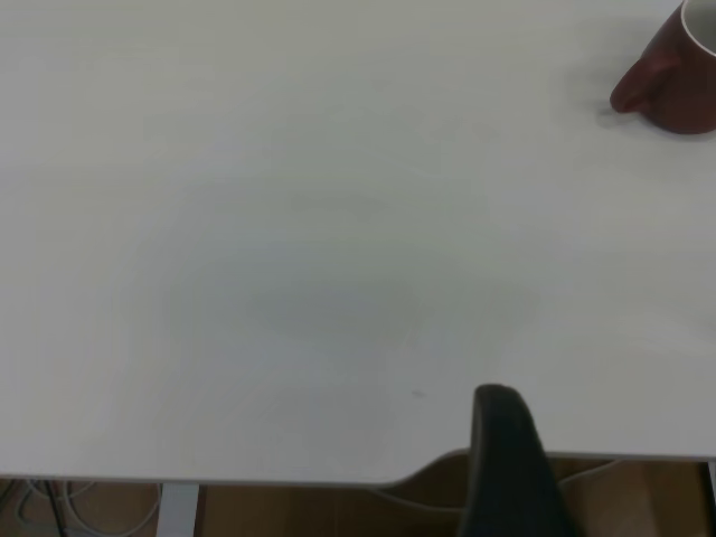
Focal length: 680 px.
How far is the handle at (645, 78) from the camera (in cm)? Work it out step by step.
True size ≈ 6.0 cm
Edge pixels: (620, 112), (665, 52)
Apparent size = √((665 - 620)² + (112 - 52)²) = 75 px
Depth = focal length × true size / apparent size = 680 × 6.0 / 75 = 54.4 cm
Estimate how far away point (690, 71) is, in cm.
53.6
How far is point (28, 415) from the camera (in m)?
0.456
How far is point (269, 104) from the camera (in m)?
0.583
